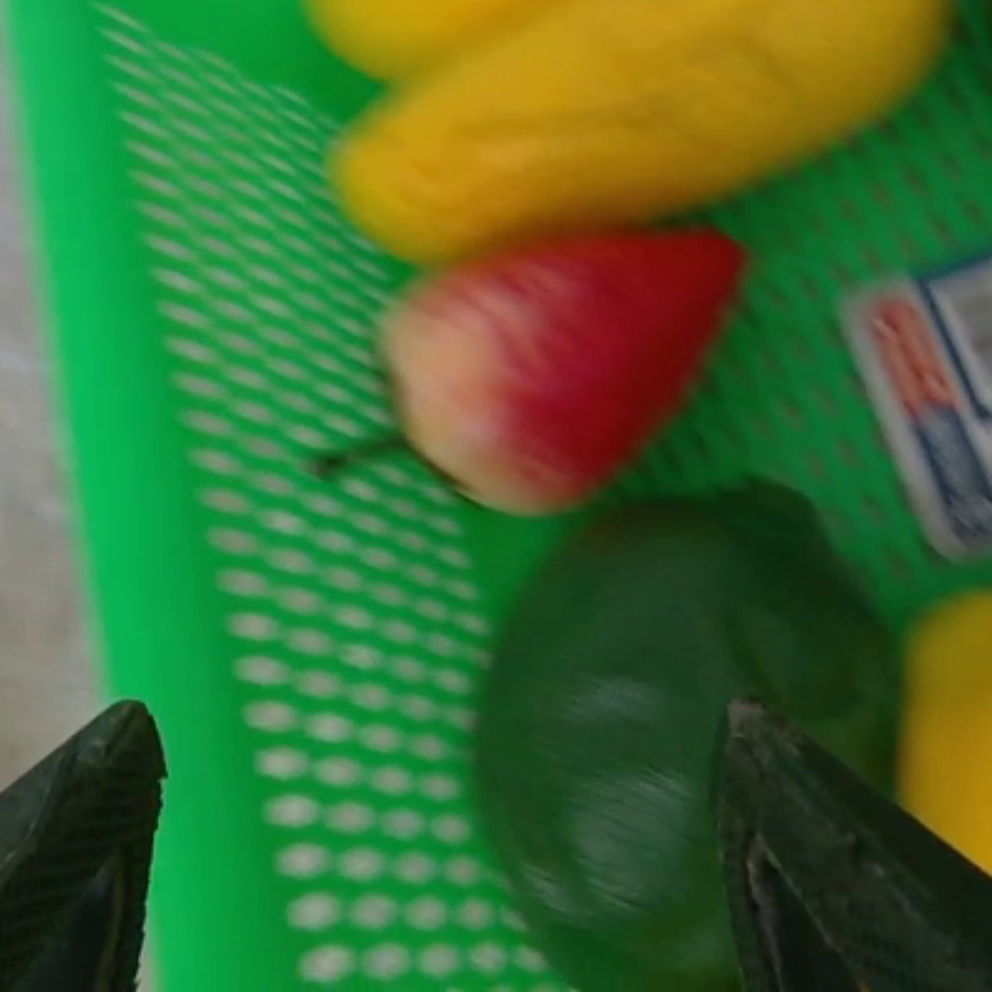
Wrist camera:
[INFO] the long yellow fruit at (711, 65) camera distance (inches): 6.8
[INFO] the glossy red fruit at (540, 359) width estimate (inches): 2.3
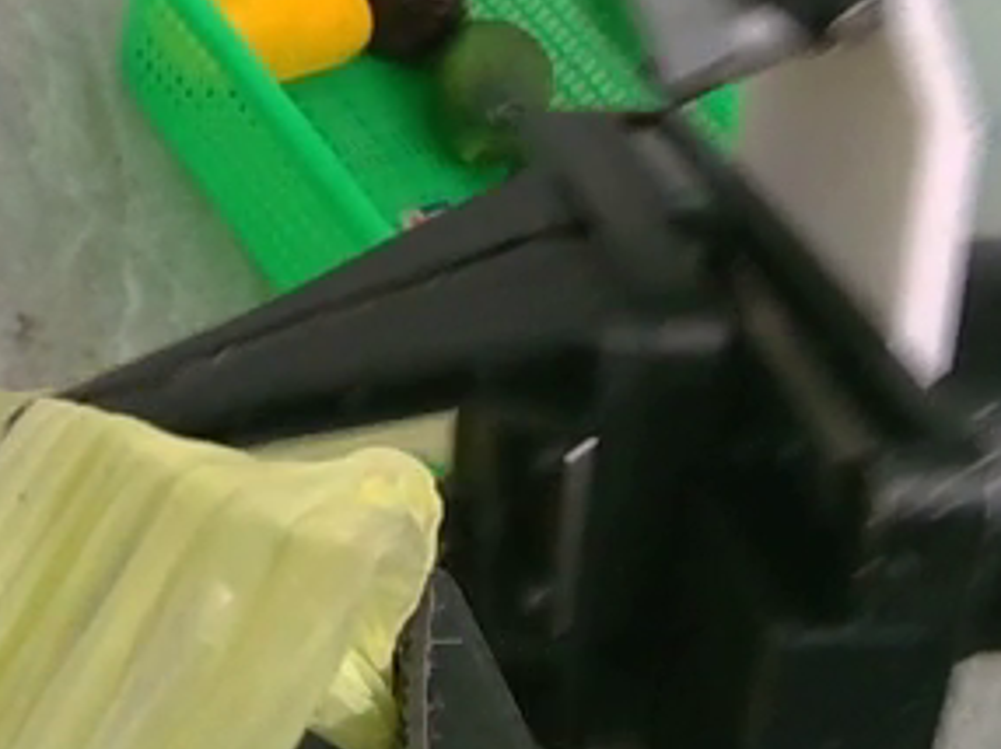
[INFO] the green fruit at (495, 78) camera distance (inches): 25.3
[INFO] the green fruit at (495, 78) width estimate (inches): 2.2
